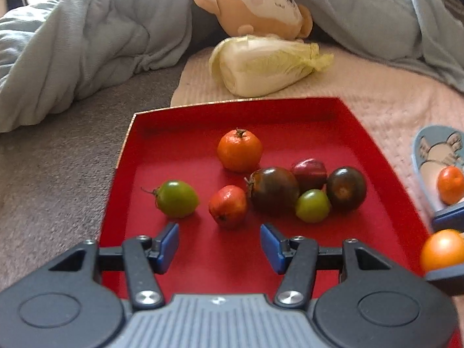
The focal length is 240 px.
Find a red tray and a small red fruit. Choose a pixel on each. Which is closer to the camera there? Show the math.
Red tray: at (173, 143), depth: about 26.1 cm
Small red fruit: at (227, 205), depth: about 17.4 cm
Depths: 17.4 < 26.1
Closer to the camera: small red fruit
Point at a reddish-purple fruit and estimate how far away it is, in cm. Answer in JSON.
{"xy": [309, 172], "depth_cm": 18.6}
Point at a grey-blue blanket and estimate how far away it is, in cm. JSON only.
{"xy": [125, 22], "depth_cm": 39.7}
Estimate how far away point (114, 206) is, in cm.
18.1
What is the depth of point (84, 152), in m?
0.288
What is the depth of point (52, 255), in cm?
18.3
